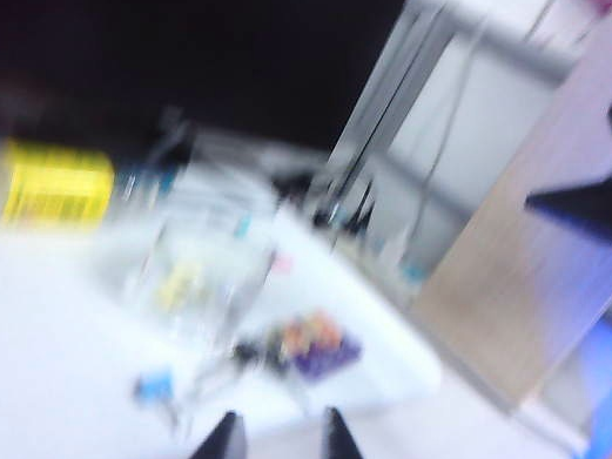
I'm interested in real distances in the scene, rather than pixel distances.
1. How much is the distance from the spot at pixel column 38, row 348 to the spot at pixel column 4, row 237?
approximately 126 mm
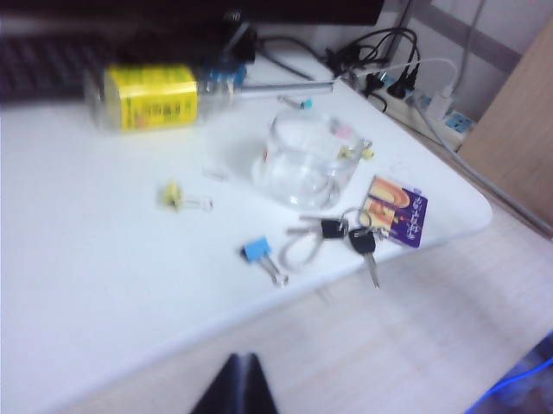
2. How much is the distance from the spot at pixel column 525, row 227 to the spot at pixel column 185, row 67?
approximately 548 mm
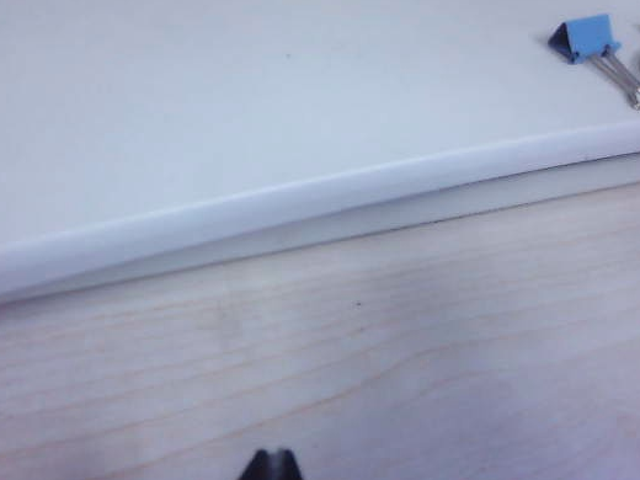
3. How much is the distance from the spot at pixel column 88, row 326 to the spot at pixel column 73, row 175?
approximately 58 mm
